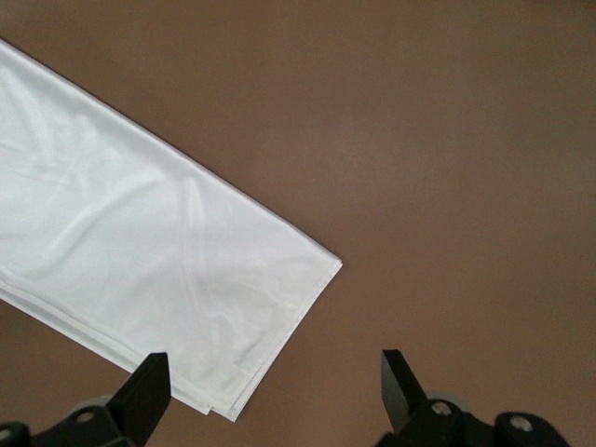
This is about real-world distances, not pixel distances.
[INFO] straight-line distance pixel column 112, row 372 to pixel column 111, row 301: 12.4 cm
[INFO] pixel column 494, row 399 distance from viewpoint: 64.1 cm
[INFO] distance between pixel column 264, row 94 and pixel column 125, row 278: 37.9 cm
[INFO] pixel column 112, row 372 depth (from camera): 60.7 cm
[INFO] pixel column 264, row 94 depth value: 58.0 cm
